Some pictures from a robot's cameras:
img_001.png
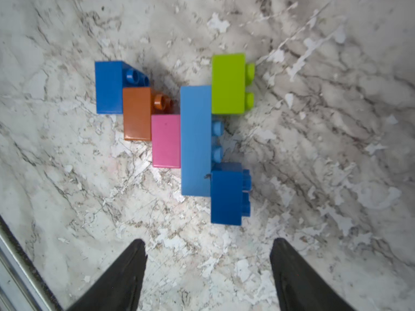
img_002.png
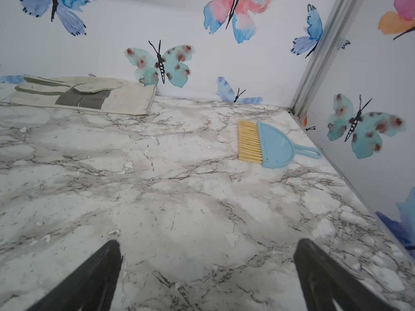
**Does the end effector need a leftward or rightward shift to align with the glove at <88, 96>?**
Left.

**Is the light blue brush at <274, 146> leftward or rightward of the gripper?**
The answer is right.

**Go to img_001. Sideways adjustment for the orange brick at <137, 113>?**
Maybe 4.3 cm to the left.

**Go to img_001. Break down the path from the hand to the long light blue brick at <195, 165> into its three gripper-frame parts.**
That's 0.6 cm to the left, 2.9 cm up and 3.3 cm forward.

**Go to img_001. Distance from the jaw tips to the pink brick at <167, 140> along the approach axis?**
Approx. 4.0 cm.

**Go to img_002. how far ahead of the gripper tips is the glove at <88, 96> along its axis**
About 32.2 cm along the axis.

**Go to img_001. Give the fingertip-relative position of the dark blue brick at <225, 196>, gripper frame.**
1.2 cm to the right, 1.4 cm up and 2.4 cm forward to get there.

